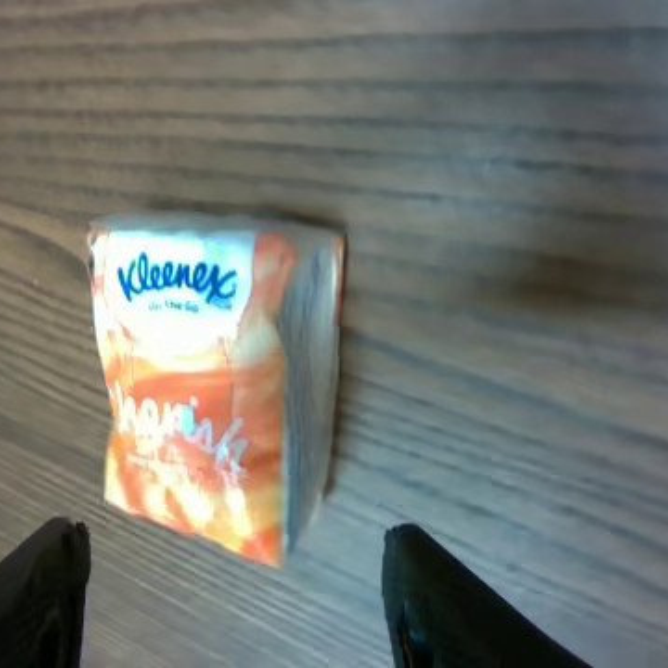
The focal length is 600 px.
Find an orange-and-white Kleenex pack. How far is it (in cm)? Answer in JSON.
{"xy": [214, 286], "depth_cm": 11.7}
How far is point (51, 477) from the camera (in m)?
0.202
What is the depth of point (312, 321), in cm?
12.9
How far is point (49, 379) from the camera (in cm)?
18.8
